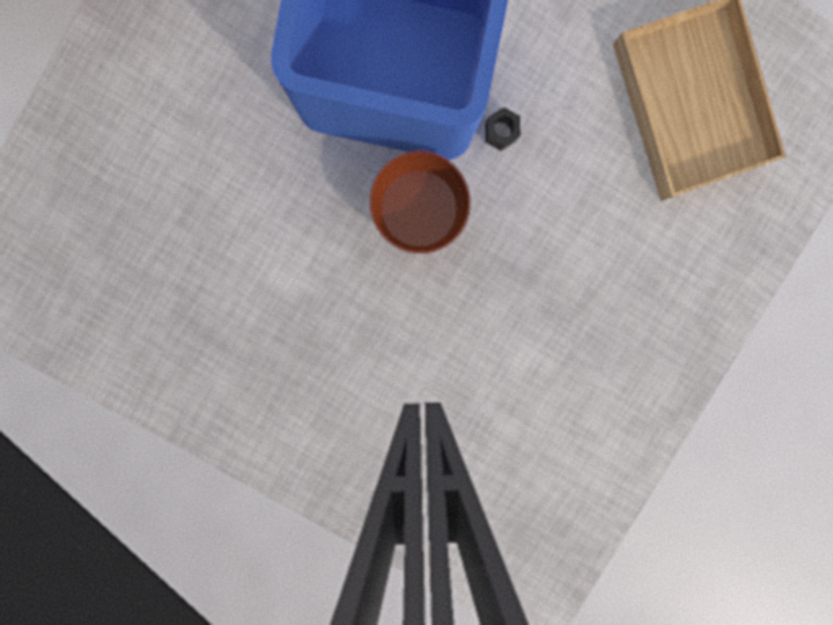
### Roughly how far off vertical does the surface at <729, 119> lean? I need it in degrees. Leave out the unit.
90

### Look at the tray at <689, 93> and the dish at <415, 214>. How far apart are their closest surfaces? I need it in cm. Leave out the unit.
11.7

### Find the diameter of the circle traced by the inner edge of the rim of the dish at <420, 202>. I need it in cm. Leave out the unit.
5.5

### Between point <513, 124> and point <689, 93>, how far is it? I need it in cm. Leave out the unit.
11.3

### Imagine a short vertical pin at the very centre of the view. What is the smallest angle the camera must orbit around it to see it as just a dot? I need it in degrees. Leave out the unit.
3

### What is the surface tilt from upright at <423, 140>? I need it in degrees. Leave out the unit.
0

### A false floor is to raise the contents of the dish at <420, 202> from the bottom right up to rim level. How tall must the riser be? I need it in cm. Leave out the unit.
1.5

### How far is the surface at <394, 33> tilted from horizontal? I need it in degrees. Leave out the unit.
0

